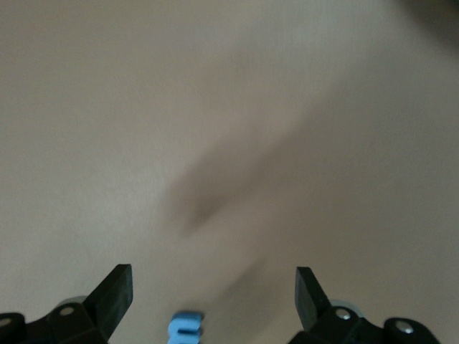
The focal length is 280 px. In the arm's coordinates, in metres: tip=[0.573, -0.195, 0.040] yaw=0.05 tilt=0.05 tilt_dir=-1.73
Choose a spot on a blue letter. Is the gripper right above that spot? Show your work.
Blue letter: pixel (186, 326)
Where the gripper would land: (218, 247)
Error right in the picture ≈ -0.027 m
Error up in the picture ≈ -0.063 m
Picture right, in the arm's axes = (cos(yaw), sin(yaw)) = (cos(0.05), sin(0.05)) = (0.999, 0.050)
Picture up, in the arm's axes = (-sin(yaw), cos(yaw)) = (-0.050, 0.999)
Move = error right · picture right + error up · picture up = -0.027 · (0.999, 0.050) + (-0.063) · (-0.050, 0.999) = (-0.024, -0.064) m
New position = tip + move = (0.573, -0.195) + (-0.024, -0.064) = (0.549, -0.259) m
Distance to move = √((-0.024)² + (-0.064)²) = 0.068 m
Lined up (within 0.02 m)? 0.068 ≥ 0.02, so no
